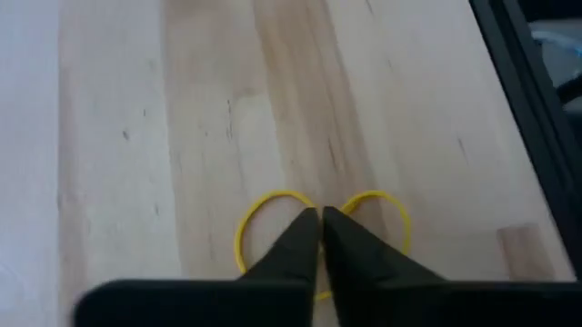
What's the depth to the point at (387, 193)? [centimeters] The camera is 10.8 cm from the point at (387, 193).
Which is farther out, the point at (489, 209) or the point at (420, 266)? The point at (489, 209) is the more distant one.
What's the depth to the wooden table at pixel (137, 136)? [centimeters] Maybe 11.6 cm.
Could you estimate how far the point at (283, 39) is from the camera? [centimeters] Approximately 12.3 cm.
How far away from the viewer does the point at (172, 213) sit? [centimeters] Looks like 11.0 cm.
